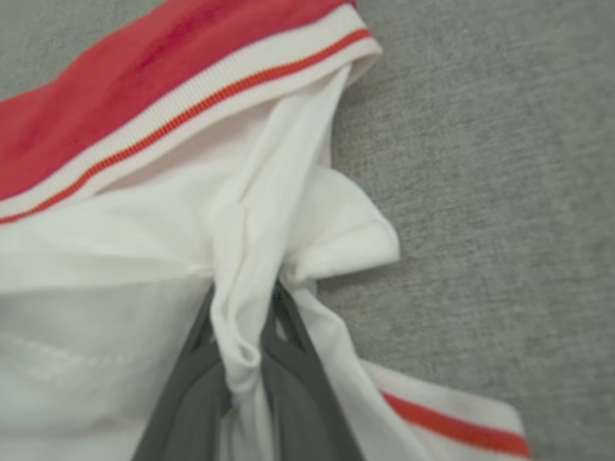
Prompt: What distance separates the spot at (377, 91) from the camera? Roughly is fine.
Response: 12 centimetres

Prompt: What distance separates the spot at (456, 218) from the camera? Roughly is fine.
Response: 10 centimetres

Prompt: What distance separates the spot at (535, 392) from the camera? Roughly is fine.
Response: 8 centimetres

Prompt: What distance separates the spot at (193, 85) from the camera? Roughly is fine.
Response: 10 centimetres

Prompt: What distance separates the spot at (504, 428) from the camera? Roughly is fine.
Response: 8 centimetres

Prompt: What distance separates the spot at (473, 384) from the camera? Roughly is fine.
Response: 8 centimetres

